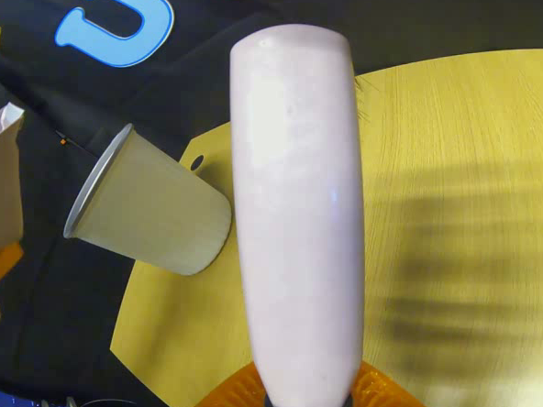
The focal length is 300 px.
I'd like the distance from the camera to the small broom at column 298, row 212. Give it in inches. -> 3.0
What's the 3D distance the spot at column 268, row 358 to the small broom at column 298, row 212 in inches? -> 2.1
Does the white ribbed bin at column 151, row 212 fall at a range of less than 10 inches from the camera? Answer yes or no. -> No.
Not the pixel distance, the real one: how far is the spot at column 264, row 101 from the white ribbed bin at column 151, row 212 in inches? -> 14.5
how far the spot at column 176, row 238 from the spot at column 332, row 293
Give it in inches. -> 15.6
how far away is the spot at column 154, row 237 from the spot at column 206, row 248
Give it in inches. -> 3.7
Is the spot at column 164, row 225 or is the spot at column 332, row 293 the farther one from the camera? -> spot at column 164, row 225
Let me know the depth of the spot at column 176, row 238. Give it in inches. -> 17.1
